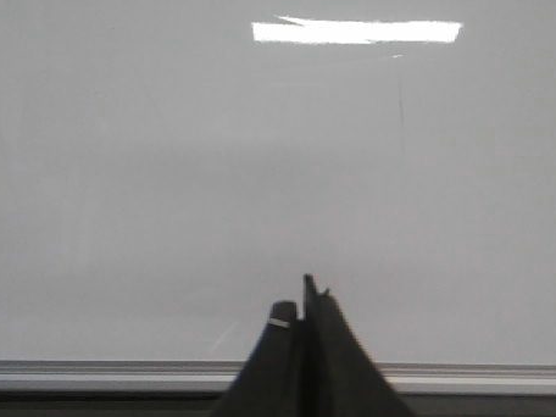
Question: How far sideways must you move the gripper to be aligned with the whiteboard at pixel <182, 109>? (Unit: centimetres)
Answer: 6.9 cm left.

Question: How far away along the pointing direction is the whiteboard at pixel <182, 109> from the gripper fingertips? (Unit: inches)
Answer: ~9.1 in.

